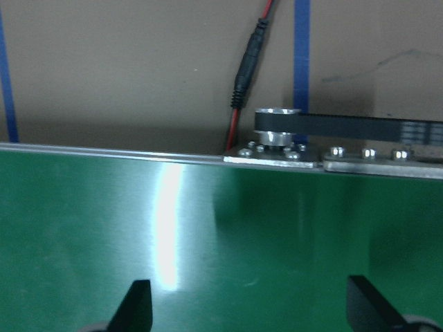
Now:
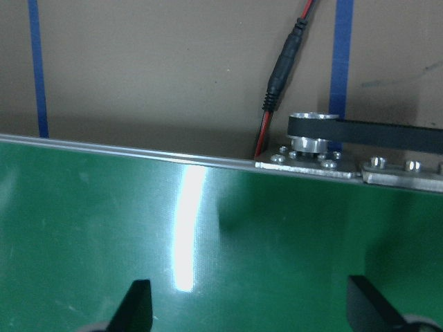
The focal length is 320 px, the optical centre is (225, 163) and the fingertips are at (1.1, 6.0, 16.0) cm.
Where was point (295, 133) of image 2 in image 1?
[261, 128]
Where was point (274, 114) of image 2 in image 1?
[242, 111]
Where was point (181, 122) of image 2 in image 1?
[152, 122]
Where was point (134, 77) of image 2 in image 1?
[103, 79]
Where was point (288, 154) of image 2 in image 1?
[256, 148]
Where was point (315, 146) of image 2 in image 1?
[281, 140]
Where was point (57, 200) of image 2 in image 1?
[33, 205]
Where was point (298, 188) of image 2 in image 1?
[266, 179]
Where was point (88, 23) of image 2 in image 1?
[54, 27]
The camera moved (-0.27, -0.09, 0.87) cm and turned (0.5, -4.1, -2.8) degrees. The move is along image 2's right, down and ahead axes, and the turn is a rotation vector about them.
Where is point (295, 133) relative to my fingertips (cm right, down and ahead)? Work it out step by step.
Match in image 1: (261, 128)
Lens distortion: small
With the camera's turn undone = (261, 128) rotated by (-0.5, 4.1, 2.8) degrees = (286, 133)
Shift in x = 286 - 295 = -9 px, too small to triangulate
Depth by eye ~ 17.4 cm
Right of the camera = (x - centre x) * depth / focal length = (295 - 225) * 17.4 / 320 = 3.8 cm
Down from the camera = (y - centre y) * depth / focal length = (133 - 163) * 17.4 / 320 = -1.6 cm
Offset = (right, down, depth) - fingertips = (3.8, -1.6, 17.4) - (1.1, 6.0, 16.0) = (2.7, -7.6, 1.4) cm
Between the fingers? no
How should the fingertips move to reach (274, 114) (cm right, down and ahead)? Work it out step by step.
Match in image 1: (242, 111)
Lens distortion: small
With the camera's turn undone = (242, 111) rotated by (-0.5, 4.1, 2.8) degrees = (268, 115)
Shift in x = 268 - 274 = -6 px, too small to triangulate
Depth by eye ~ 21.8 cm
Right of the camera = (x - centre x) * depth / focal length = (274 - 225) * 21.8 / 320 = 3.3 cm
Down from the camera = (y - centre y) * depth / focal length = (114 - 163) * 21.8 / 320 = -3.3 cm
Offset = (right, down, depth) - fingertips = (3.3, -3.3, 21.8) - (1.1, 6.0, 16.0) = (2.2, -9.3, 5.8) cm
Between the fingers? no
